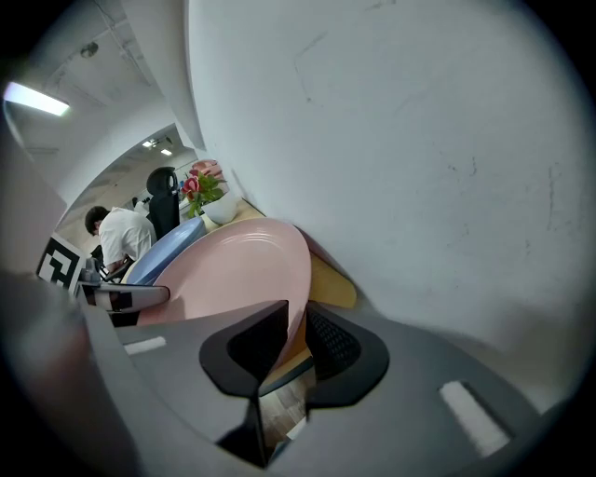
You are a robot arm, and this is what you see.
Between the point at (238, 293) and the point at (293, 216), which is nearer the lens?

the point at (238, 293)

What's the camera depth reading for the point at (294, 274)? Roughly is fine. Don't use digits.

fourteen centimetres

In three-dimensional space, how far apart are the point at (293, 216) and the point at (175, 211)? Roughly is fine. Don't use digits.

one hundred sixteen centimetres

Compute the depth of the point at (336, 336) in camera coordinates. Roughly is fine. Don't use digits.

seven centimetres

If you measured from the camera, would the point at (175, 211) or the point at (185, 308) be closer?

the point at (185, 308)

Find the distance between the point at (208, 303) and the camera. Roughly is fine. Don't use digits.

sixteen centimetres

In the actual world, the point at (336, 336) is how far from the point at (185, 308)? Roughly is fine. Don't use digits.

twenty-one centimetres

